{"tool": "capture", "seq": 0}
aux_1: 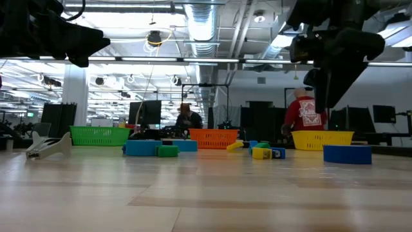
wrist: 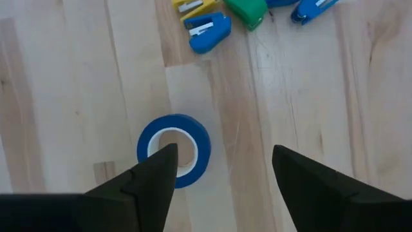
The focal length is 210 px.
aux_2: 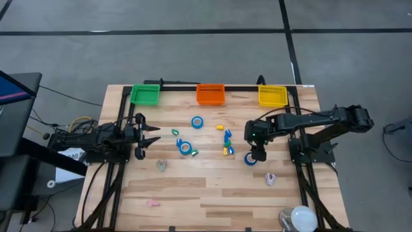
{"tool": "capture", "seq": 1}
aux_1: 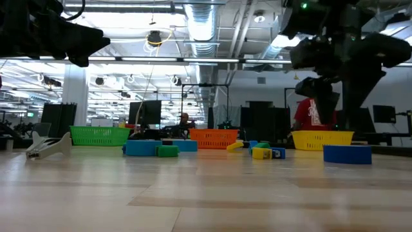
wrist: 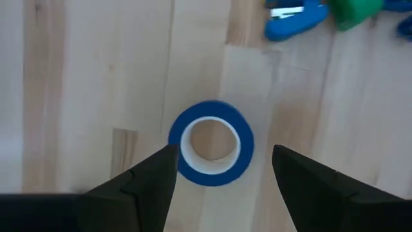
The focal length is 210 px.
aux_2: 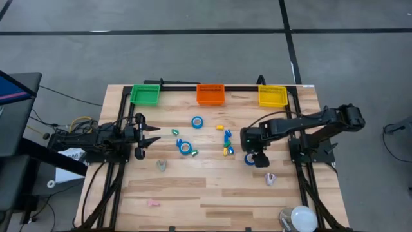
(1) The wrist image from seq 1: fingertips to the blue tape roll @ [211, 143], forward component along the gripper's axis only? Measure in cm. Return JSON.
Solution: {"result_cm": 5.8}
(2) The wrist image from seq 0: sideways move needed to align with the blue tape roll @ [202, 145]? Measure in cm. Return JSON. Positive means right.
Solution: {"right_cm": -1.4}
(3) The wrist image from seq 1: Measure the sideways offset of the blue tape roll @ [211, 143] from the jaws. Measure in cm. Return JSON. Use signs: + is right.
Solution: {"right_cm": -0.6}
